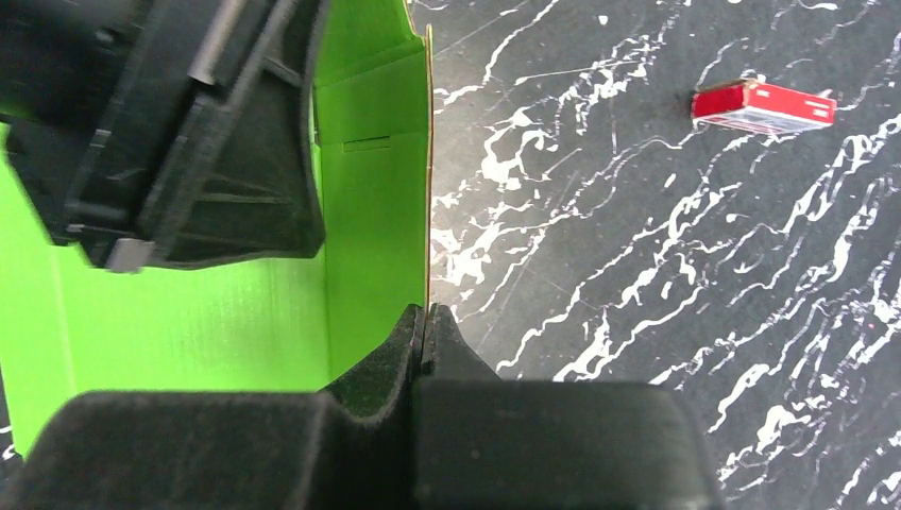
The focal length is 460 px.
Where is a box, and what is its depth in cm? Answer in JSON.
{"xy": [749, 105], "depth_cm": 24.6}
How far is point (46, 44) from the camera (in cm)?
8.6
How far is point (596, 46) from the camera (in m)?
0.251
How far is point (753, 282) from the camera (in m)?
0.320
